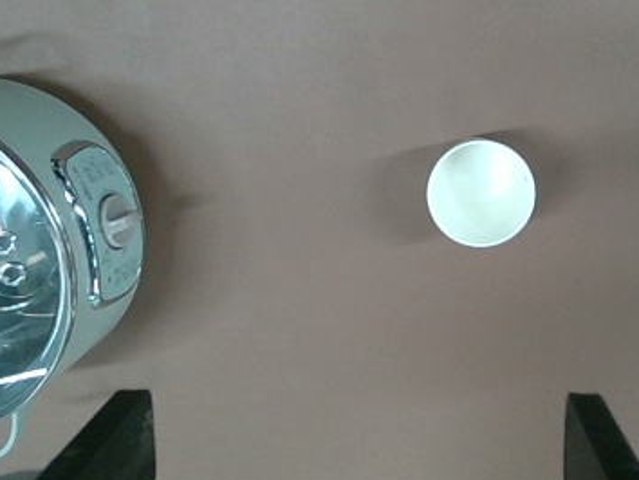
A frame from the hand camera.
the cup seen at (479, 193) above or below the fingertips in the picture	above
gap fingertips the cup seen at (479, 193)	35 cm
